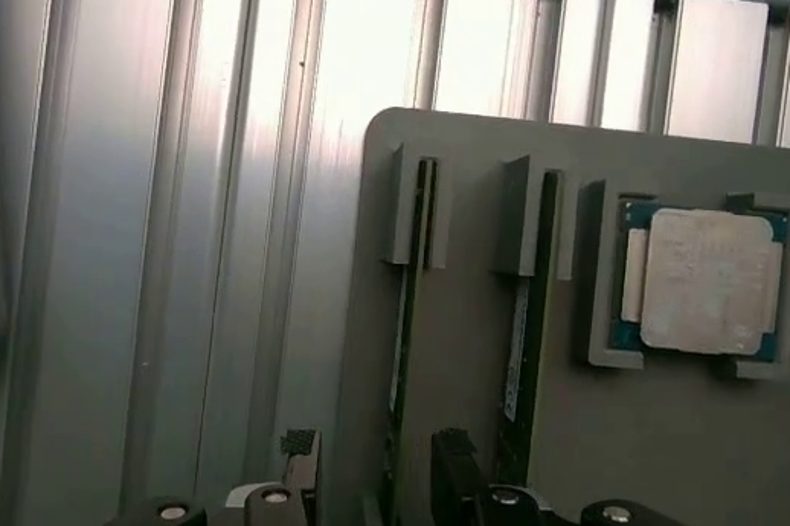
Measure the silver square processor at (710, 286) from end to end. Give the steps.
Actual span ≈ 4.3 cm
Edges: (704, 352), (718, 212)
Span in pixels = √((718 - 704)² + (352 - 212)²) = 141 px
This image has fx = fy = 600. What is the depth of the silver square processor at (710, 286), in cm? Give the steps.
Depth = focal length · actual span / span in pixels = 600 · 4.3 / 141 = 18.3 cm
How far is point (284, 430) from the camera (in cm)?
19.8
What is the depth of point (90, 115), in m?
0.20
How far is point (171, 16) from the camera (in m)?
0.20
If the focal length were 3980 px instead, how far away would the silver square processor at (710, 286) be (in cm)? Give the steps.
Depth = focal length · actual span / span in pixels = 3980 · 4.3 / 141 = 121.4 cm
